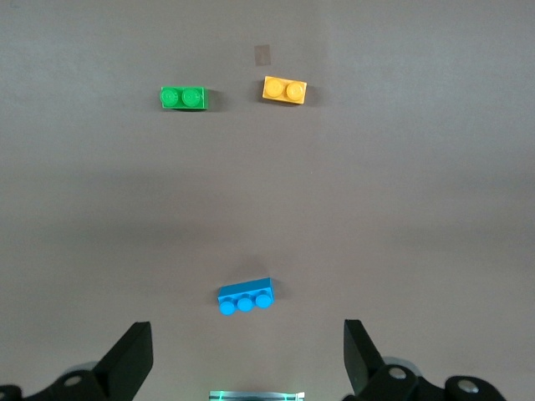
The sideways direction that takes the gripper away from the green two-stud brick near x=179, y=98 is right.
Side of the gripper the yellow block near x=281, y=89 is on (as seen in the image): right
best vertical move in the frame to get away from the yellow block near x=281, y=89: down
